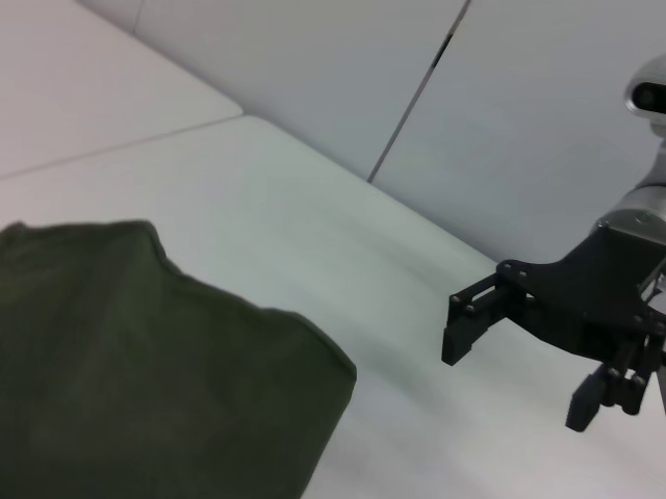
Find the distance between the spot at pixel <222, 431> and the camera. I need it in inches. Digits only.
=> 14.0
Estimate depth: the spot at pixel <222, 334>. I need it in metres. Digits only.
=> 0.417
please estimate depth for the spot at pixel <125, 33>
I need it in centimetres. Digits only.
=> 81.6
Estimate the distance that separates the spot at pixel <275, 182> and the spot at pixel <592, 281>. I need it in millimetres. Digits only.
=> 380
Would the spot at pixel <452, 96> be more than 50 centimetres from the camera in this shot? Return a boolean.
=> True
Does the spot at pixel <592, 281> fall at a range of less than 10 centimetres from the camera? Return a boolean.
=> False
